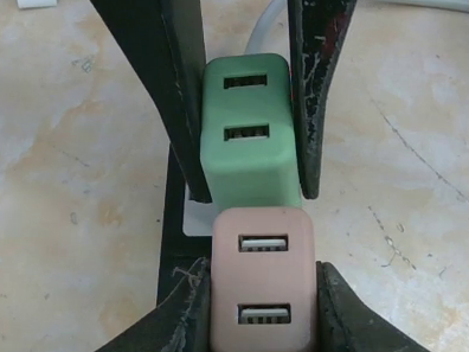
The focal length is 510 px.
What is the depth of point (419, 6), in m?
0.271
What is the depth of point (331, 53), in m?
0.122
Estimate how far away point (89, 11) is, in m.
0.275
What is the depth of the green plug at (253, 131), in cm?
13.5
